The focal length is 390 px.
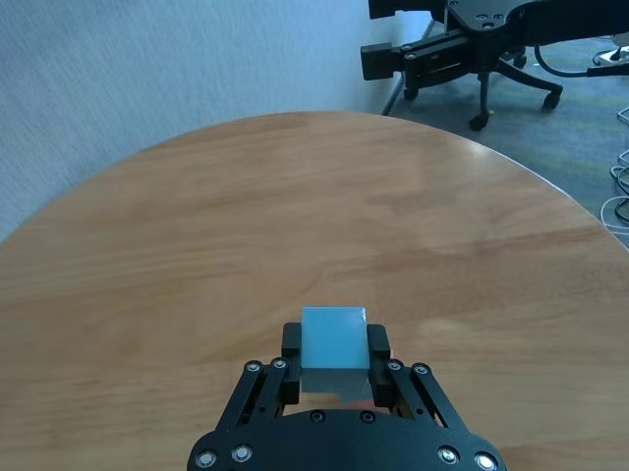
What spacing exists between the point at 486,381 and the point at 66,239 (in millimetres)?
390

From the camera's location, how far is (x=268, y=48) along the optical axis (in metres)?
0.74

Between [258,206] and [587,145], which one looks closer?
[258,206]

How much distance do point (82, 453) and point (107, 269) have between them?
0.15m

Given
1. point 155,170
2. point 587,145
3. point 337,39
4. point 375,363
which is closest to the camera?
point 375,363

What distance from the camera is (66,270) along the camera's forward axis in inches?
13.91

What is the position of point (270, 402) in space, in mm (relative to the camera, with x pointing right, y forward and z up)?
(-13, 126, -54)

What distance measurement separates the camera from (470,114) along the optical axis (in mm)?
1653

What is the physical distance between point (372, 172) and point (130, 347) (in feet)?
0.88

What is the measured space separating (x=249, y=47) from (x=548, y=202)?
563 mm

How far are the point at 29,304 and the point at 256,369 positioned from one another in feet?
0.96

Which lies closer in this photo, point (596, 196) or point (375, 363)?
point (375, 363)

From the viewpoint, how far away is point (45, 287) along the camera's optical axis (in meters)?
0.34

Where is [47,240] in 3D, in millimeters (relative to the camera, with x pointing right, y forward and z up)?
(-261, 380, -1)

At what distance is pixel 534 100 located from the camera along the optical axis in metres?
1.66

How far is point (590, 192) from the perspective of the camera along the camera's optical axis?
51.49 inches

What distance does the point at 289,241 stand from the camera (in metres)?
0.34

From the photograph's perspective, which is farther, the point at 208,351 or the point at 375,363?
the point at 208,351

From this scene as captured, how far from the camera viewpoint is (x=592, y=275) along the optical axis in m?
0.29

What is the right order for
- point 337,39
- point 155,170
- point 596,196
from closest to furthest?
point 155,170, point 337,39, point 596,196

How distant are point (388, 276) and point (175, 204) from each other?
22.6 centimetres

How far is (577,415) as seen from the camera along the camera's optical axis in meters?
0.23

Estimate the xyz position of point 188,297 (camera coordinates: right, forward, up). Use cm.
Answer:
(-10.1, 32.0, -4.8)
